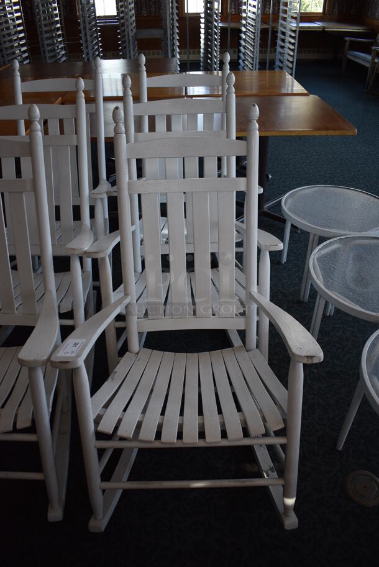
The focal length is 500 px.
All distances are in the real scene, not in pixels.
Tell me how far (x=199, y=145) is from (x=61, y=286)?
0.75 m

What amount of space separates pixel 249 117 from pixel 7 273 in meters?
0.88

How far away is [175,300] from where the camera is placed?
5.32 ft

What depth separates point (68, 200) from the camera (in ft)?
6.32

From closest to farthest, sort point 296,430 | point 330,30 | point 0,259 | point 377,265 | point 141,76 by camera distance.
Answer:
point 296,430 < point 0,259 < point 377,265 < point 141,76 < point 330,30

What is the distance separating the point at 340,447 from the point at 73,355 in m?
1.02

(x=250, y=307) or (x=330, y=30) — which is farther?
(x=330, y=30)

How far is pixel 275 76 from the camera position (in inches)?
144

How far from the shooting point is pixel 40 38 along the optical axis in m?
5.54

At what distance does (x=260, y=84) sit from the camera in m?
3.40

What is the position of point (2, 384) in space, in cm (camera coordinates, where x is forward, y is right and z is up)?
(142, -54, -29)

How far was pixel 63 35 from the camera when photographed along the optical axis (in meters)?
9.08

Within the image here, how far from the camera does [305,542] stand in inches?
56.1

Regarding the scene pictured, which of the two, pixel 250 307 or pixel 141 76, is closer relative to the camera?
pixel 250 307

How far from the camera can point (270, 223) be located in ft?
11.0

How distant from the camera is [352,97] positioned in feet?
22.5

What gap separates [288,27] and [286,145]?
3.64 ft

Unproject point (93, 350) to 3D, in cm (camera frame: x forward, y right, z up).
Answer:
(213, -41, -29)

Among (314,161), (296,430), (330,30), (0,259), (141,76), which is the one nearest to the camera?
(296,430)

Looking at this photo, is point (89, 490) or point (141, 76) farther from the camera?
point (141, 76)

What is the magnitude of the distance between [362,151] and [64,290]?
12.9 ft

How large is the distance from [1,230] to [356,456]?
1378mm

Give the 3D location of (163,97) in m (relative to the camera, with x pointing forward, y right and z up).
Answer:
(3.02, -0.16, 1.13)
